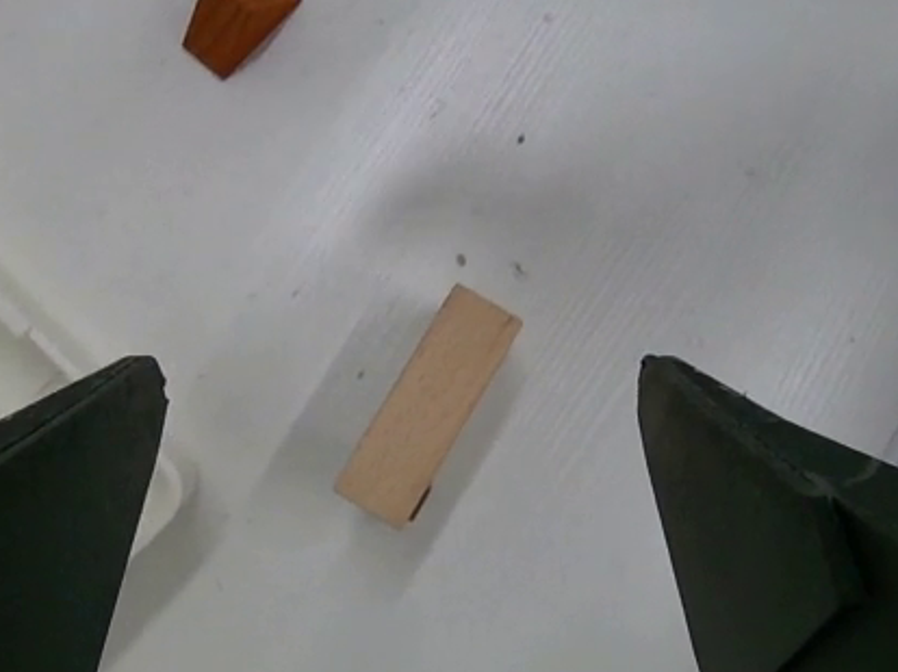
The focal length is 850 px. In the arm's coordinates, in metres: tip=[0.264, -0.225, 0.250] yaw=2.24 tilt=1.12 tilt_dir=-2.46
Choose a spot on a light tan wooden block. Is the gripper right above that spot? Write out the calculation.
Light tan wooden block: at (443, 384)
Spot straight below the gripper: (423, 432)
Offset right in the image: about 0.007 m
Offset up in the image: about 0.017 m
Image right, in the arm's axes = (cos(yaw), sin(yaw)) = (cos(2.24), sin(2.24)) = (-0.620, 0.784)
Image up, in the arm's axes = (-sin(yaw), cos(yaw)) = (-0.784, -0.620)
Move = offset right * image right + offset up * image up = 0.007 * (-0.620, 0.784) + 0.017 * (-0.784, -0.620) = (-0.018, -0.005) m
Goal = tip + move = (0.264, -0.225) + (-0.018, -0.005) = (0.246, -0.230) m
Length of the move = sqrt((-0.018)^2 + (-0.005)^2) = 0.019 m
Lined up (within 0.02 m)? 0.019 < 0.02, so yes
